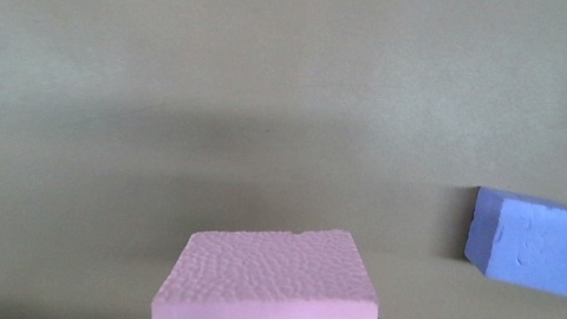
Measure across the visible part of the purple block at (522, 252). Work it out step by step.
Actual span ≈ 6.1 cm
Opposite edges: (515, 283), (536, 198)
Span in the image = √((536 - 515)² + (283 - 198)²) = 88 px
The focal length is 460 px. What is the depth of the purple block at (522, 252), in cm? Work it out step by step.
Depth = focal length × actual span / span in the image = 460 × 6.1 / 88 = 31.9 cm
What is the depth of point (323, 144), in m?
0.377
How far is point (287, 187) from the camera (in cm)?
38.1
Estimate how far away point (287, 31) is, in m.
0.373
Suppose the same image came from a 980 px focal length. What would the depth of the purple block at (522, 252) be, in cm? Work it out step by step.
Depth = focal length × actual span / span in the image = 980 × 6.1 / 88 = 67.9 cm
